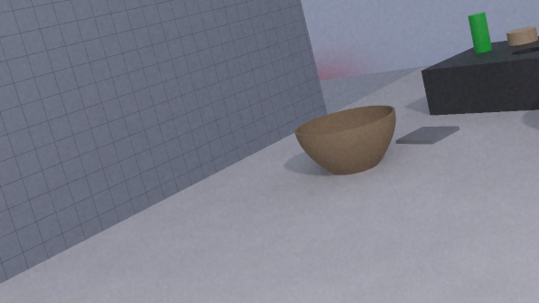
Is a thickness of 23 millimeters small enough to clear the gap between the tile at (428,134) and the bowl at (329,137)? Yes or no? Yes
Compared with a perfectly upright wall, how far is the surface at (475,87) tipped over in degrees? 0 deg
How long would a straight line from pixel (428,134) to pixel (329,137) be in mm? 171 millimeters
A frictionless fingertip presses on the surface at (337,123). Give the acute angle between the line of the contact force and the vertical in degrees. 75 deg
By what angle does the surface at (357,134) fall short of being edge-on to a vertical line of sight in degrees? 8 deg
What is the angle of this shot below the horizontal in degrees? 12 deg
